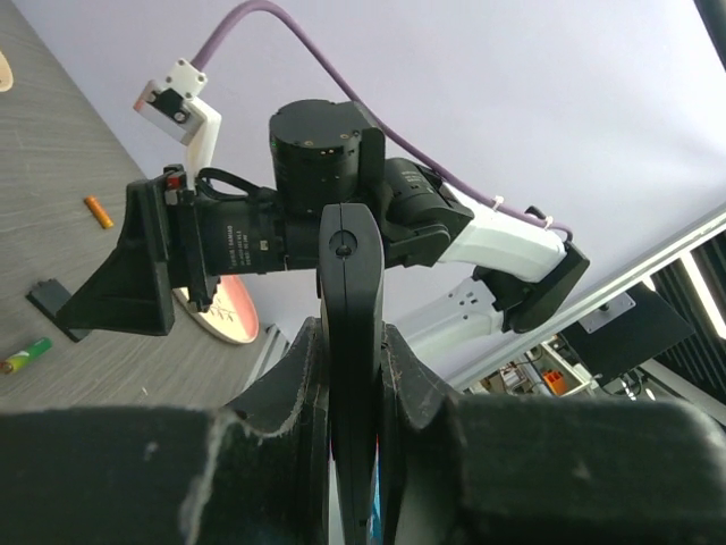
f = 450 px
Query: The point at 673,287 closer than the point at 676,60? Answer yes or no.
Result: no
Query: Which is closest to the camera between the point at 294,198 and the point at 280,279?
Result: That's the point at 294,198.
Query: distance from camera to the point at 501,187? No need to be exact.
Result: 800 millimetres, roughly.
